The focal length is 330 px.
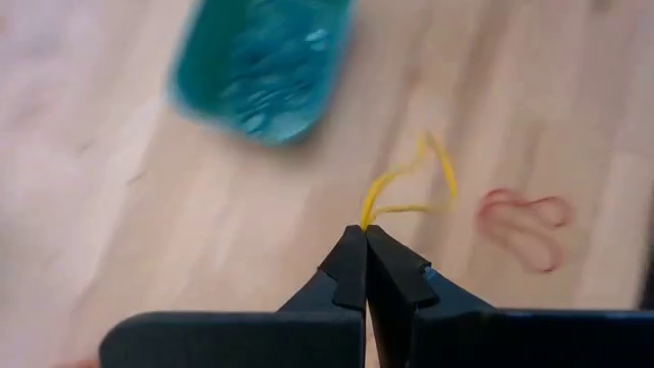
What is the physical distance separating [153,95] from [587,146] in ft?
1.228

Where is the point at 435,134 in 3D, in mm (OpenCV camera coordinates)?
(90, -45, 281)

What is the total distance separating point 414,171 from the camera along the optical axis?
0.907ft

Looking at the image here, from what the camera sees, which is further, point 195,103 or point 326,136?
point 326,136

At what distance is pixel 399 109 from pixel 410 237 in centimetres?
10.8

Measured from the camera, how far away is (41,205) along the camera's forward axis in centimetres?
27.0

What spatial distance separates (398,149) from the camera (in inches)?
10.97

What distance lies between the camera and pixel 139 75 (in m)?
0.285

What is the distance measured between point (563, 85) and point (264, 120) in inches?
10.32

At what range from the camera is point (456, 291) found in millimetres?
64

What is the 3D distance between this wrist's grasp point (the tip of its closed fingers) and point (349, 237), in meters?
0.017

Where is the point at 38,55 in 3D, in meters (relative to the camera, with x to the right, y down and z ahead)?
(-0.254, -0.115, 0.285)

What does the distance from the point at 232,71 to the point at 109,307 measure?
0.702ft

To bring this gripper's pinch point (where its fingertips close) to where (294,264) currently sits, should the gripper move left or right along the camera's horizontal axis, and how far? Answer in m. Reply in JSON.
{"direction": "left", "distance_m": 0.038}

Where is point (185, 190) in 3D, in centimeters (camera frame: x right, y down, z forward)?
(-11.9, 0.3, 27.2)

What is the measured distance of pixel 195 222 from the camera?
0.883ft

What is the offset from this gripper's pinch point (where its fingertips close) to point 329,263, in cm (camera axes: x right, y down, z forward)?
(-1.0, -0.1, -3.3)

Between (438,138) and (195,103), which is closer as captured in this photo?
(195,103)

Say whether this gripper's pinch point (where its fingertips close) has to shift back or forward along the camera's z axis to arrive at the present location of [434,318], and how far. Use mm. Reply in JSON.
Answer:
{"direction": "back", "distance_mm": 59}

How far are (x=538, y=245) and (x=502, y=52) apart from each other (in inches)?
6.68

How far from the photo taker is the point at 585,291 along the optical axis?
0.265 metres

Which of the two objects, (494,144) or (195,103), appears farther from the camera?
(494,144)

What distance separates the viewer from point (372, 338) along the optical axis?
259 millimetres

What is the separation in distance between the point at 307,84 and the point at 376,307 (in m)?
0.232

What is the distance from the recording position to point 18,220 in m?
0.268
